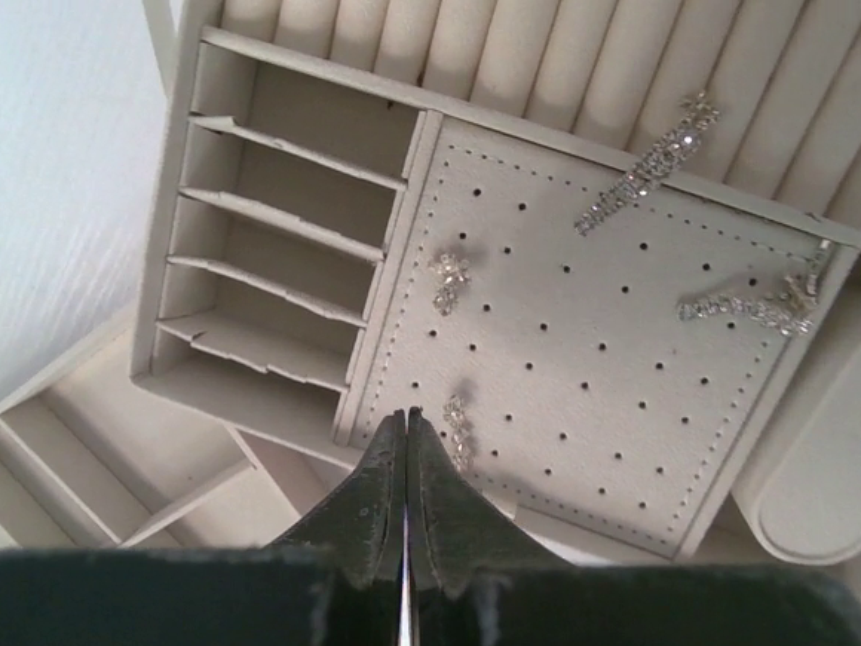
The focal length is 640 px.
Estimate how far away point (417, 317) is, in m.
0.18
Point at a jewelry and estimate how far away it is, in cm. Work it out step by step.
Position in the image: (673, 149)
Edges: (608, 217), (708, 104)
Span in the image = sqrt((708 - 608)^2 + (217 - 104)^2) = 151 px
Real span ≈ 3.5 cm
Distance from the camera = focal length * real span / span in the image = 640 * 3.5 / 151 = 14.8 cm
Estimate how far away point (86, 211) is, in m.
0.27
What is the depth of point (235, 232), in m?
0.21
